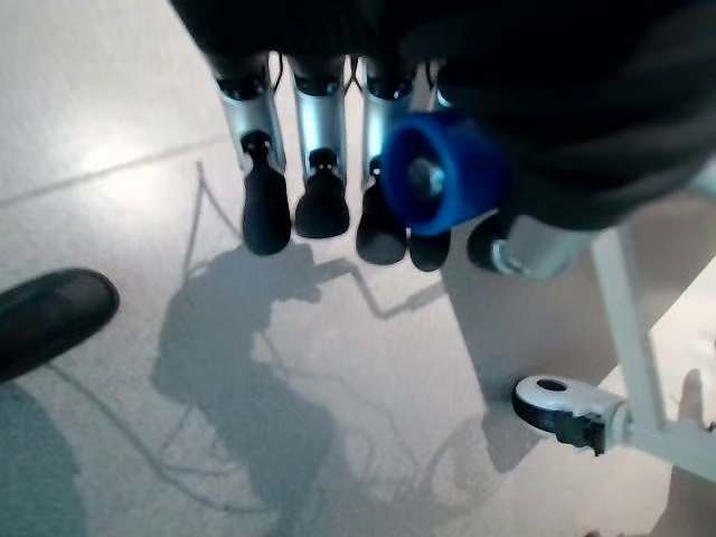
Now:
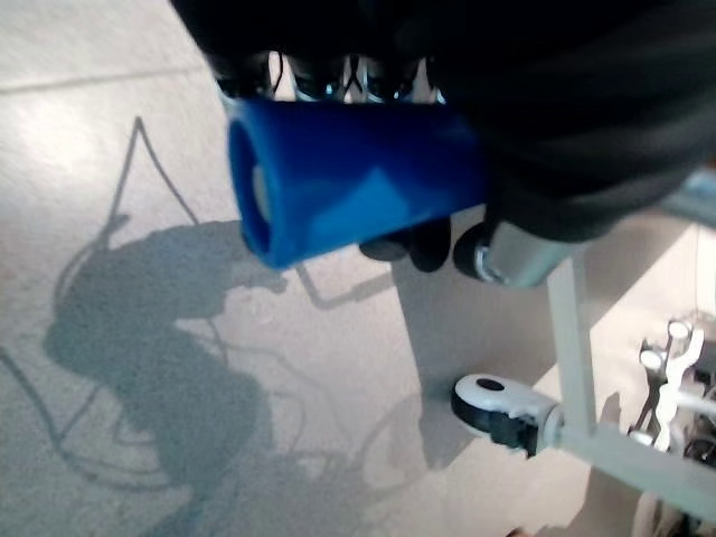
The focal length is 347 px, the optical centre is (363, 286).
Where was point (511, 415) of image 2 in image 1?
[576, 414]
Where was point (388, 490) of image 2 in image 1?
[457, 492]
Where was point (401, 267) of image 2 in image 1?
[450, 275]
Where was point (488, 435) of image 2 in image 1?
[553, 435]
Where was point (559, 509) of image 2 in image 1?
[638, 512]
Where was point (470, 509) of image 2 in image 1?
[542, 512]
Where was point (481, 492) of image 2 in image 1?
[552, 495]
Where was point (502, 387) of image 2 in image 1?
[565, 387]
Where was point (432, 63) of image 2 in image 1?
on the gripper
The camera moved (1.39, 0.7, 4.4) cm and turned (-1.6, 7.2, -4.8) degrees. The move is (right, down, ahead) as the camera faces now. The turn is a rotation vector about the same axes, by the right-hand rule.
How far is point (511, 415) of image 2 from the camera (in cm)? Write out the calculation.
Same point in image 1: (576, 414)
Lens distortion: small
With the camera's turn undone = (576, 414) rotated by (1.6, -7.2, 4.8) degrees = (508, 410)
Disparity in y = 410 - 415 = -5 px, too small to triangulate
Depth ≈ 51.7 cm
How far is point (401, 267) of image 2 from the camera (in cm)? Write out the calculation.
Same point in image 1: (450, 275)
Lens distortion: small
With the camera's turn undone = (450, 275) rotated by (1.6, -7.2, 4.8) degrees = (406, 271)
Disparity in x = 406 - 401 = 5 px, too small to triangulate
Depth ≈ 55.6 cm
